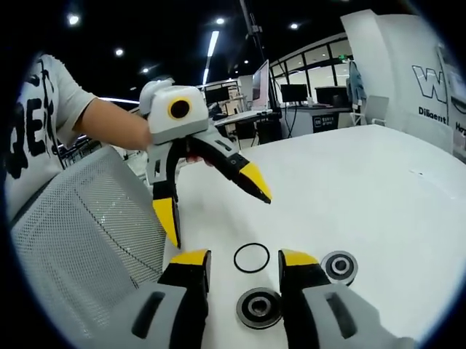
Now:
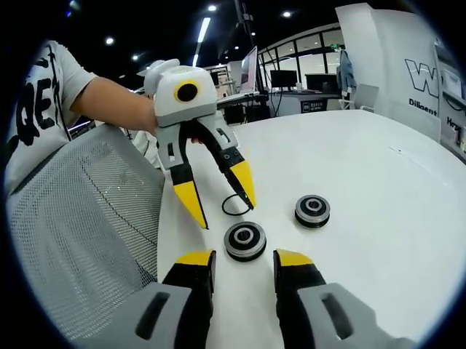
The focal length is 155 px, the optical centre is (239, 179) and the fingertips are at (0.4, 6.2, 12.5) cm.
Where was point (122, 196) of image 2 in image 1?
[123, 226]
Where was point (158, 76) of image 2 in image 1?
[152, 95]
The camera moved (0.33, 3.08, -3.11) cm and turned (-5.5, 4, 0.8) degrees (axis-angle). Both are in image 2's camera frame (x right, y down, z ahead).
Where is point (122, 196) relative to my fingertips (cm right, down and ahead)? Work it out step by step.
Same point in image 1: (123, 226)
Lens distortion: too large to triangulate
Estimated depth ≈ 19.5 cm
Right of the camera ≈ -18.8 cm
Down from the camera ≈ 2.8 cm
Offset = (right, down, depth) - fingertips = (-18.8, 2.8, 19.5) - (0.4, 6.2, 12.5) = (-19.2, -3.4, 7.0) cm
Is that point where the fingertips would close? no
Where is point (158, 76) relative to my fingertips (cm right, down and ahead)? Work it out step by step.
Same point in image 1: (152, 95)
Lens distortion: too large to triangulate
Estimated depth ≈ 13.2 cm
Right of the camera ≈ -9.5 cm
Down from the camera ≈ -12.0 cm
Offset = (right, down, depth) - fingertips = (-9.5, -12.0, 13.2) - (0.4, 6.2, 12.5) = (-9.9, -18.2, 0.7) cm
Is that point where the fingertips would close? no
